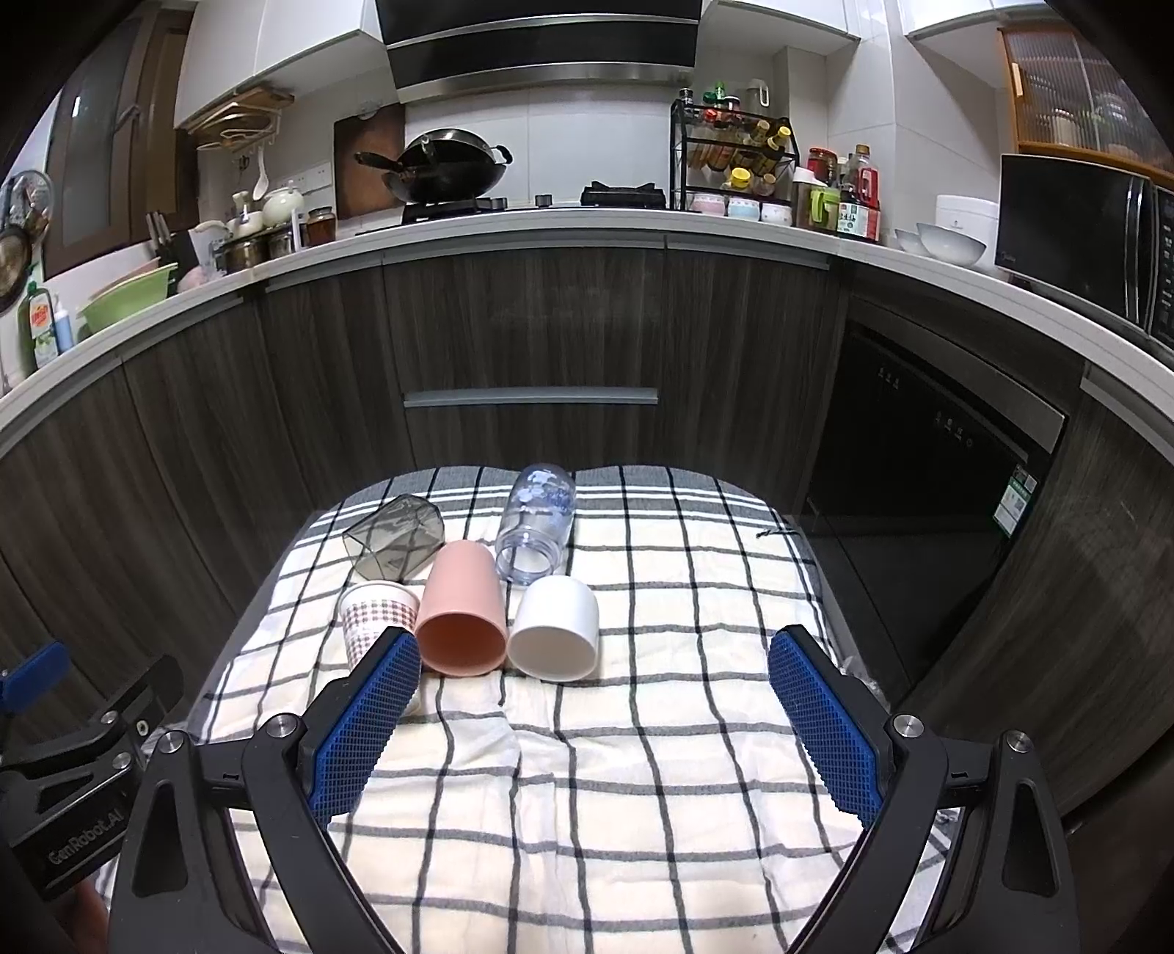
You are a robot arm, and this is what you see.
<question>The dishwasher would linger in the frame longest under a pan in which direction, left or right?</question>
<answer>right</answer>
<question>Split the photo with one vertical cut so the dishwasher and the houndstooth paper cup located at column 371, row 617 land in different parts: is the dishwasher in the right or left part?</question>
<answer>right</answer>
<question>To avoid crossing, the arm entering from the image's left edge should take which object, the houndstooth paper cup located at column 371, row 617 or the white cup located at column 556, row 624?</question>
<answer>the houndstooth paper cup</answer>
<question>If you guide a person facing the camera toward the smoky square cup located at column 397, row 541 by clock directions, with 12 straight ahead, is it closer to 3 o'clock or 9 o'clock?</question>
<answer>3 o'clock</answer>
